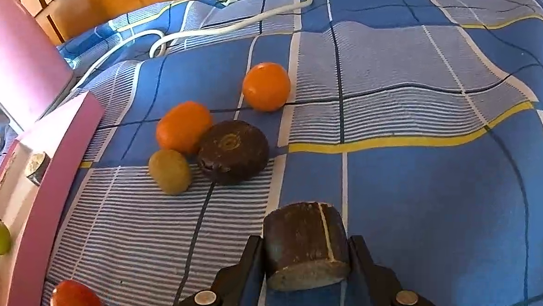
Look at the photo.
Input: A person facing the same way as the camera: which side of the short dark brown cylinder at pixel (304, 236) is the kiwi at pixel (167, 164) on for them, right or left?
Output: left
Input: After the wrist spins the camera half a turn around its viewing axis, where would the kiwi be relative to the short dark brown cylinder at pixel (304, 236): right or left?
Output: right
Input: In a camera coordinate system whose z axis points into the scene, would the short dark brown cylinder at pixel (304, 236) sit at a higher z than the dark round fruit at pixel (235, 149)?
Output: no
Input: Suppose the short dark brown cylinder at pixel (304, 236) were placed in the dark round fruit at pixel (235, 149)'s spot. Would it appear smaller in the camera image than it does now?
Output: yes
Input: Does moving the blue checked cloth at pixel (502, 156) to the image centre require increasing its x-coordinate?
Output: no
